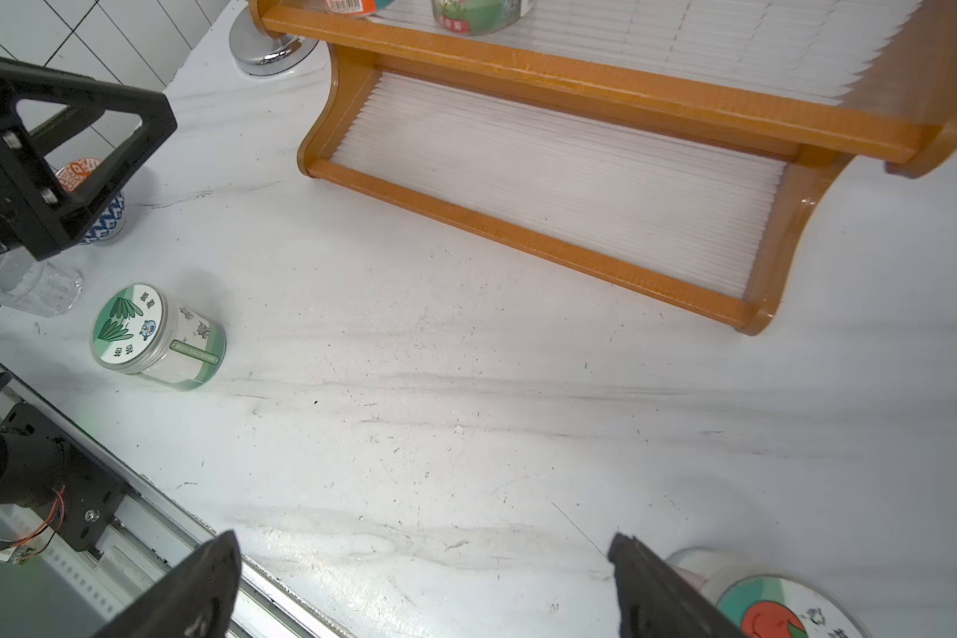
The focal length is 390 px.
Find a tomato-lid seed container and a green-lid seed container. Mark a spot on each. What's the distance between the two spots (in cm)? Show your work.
Tomato-lid seed container: at (787, 623), depth: about 20.7 cm
Green-lid seed container: at (157, 335), depth: about 35.6 cm
Gap across the image: about 46.4 cm
Depth gap = 35.6 - 20.7 = 14.9 cm
Distance = sqrt(gap across the image^2 + depth gap^2) = sqrt(46.4^2 + 14.9^2) = 48.7 cm
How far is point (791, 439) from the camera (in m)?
0.305
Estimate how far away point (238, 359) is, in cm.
42.8
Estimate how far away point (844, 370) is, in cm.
31.2
